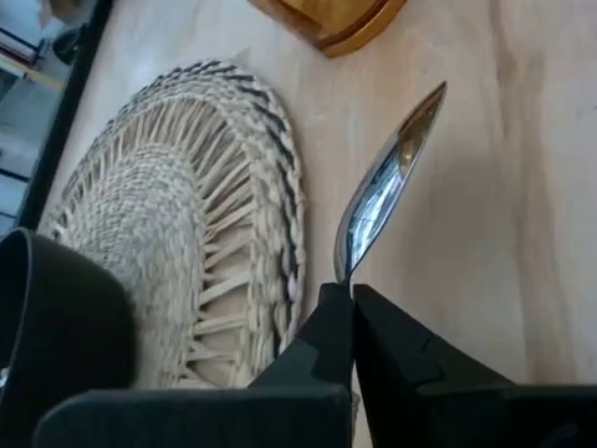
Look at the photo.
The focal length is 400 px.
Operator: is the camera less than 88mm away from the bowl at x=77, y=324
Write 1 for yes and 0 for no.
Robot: 0
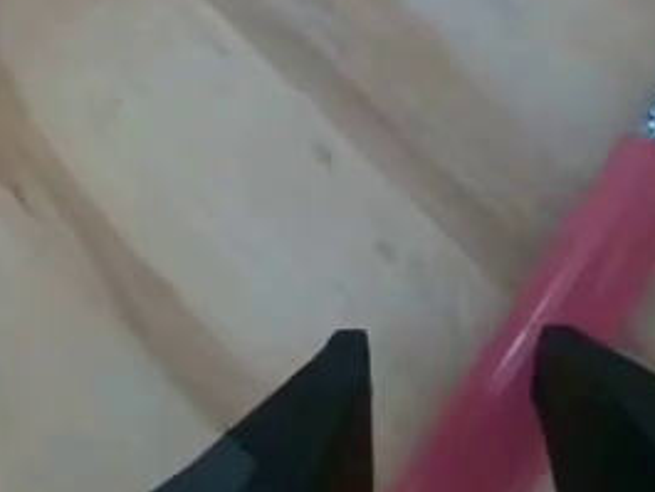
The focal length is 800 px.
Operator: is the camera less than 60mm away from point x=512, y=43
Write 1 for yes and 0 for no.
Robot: 0
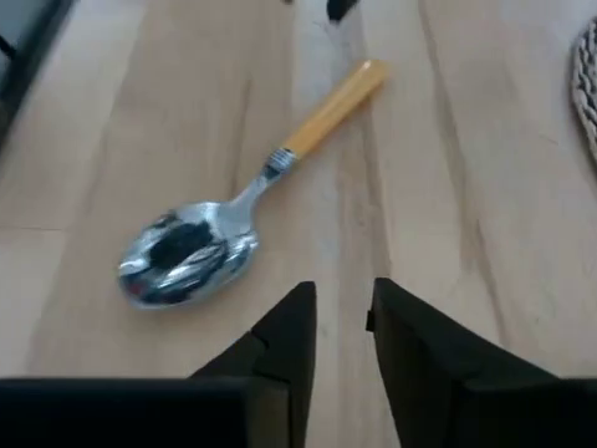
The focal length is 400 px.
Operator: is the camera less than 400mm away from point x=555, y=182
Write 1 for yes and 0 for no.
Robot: 1
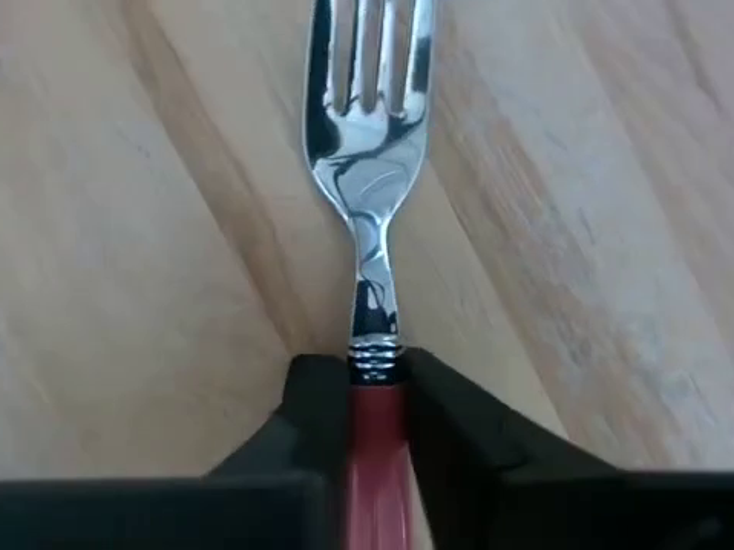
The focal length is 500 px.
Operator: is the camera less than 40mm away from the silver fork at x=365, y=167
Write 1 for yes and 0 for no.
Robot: 0
